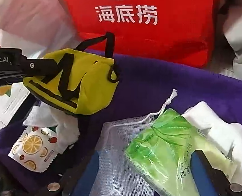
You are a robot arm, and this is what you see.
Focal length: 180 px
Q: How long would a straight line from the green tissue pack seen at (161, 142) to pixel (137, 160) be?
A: approx 0.023m
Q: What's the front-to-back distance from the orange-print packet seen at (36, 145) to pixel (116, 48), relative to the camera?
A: Pixel (116, 48) is 0.079m farther back.
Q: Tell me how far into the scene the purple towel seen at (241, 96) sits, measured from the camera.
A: Estimated at 0.173m.
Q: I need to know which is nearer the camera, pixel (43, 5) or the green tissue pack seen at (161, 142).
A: The green tissue pack seen at (161, 142) is closest.
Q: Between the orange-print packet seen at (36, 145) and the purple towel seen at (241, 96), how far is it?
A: It comes to 0.256m.
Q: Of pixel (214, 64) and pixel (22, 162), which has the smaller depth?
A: Should be pixel (22, 162).
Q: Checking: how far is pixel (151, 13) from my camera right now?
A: Around 0.196m.
